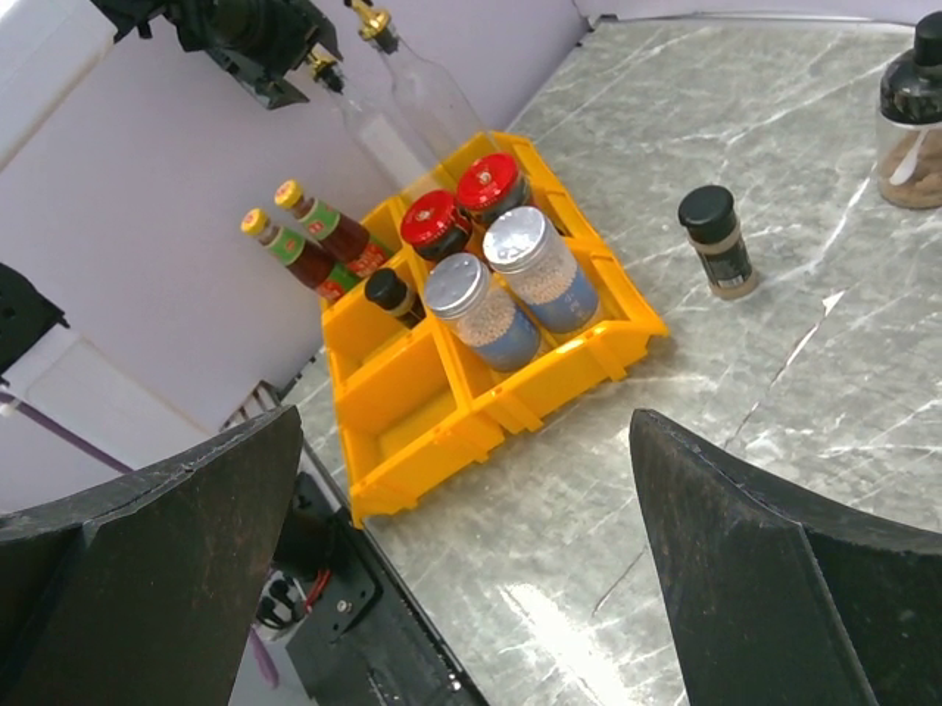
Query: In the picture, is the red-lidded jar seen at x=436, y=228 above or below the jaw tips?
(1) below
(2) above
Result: (2)
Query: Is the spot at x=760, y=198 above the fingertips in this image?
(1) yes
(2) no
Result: (1)
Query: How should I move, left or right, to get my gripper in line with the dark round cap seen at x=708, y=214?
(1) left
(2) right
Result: (2)
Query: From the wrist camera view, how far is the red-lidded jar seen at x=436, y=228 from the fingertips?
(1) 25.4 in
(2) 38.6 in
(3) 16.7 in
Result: (3)
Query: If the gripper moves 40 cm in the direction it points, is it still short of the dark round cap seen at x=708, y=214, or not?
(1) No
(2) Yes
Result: (1)
